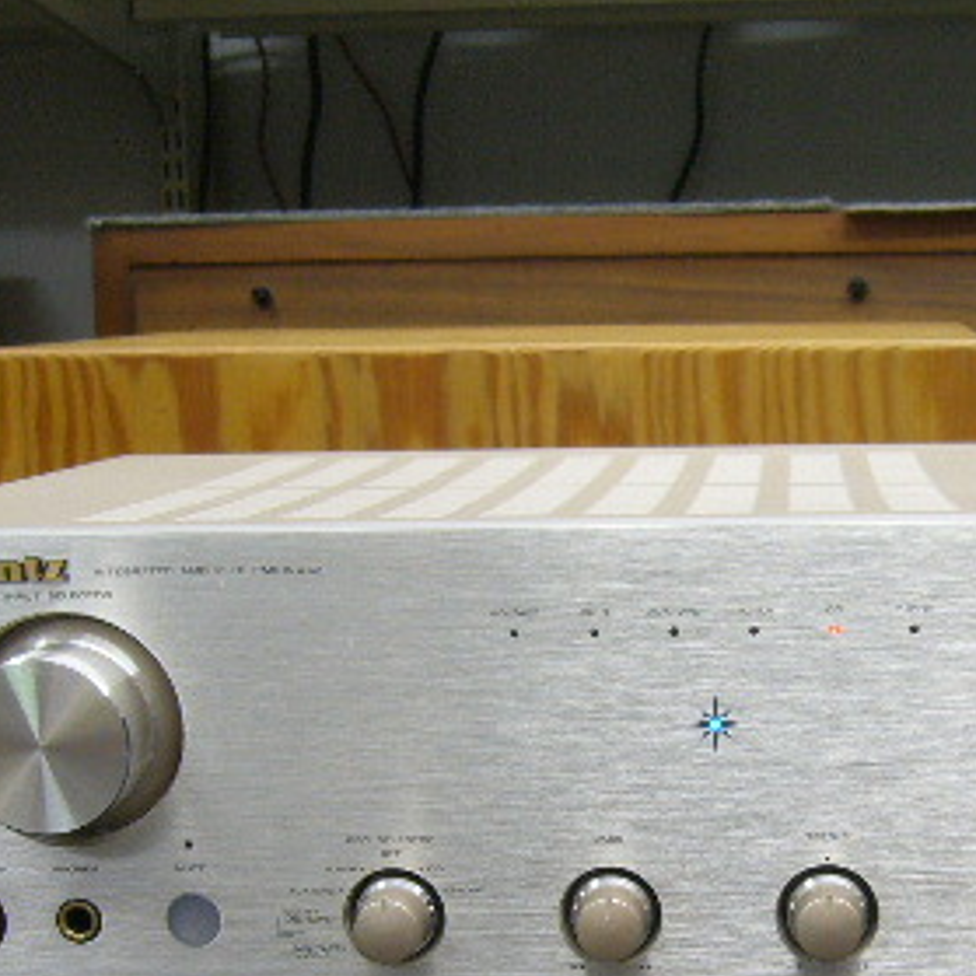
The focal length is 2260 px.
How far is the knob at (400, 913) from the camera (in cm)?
52.4
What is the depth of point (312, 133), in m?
1.839
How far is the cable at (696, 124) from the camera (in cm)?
183.0
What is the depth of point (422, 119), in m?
1.835
